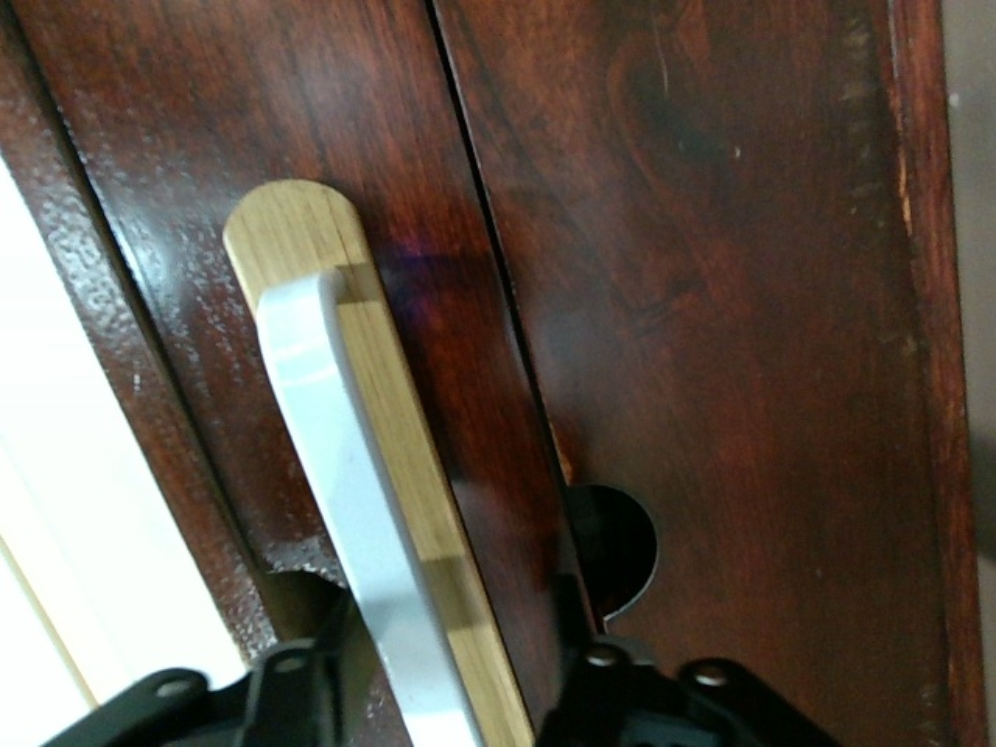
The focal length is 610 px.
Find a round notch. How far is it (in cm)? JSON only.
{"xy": [617, 545], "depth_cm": 16.0}
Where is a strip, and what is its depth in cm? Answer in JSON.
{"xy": [427, 483], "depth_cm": 14.6}
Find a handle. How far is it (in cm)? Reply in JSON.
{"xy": [335, 420], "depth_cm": 11.0}
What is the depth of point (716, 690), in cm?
10.2
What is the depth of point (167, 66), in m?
0.122
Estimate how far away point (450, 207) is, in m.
0.135
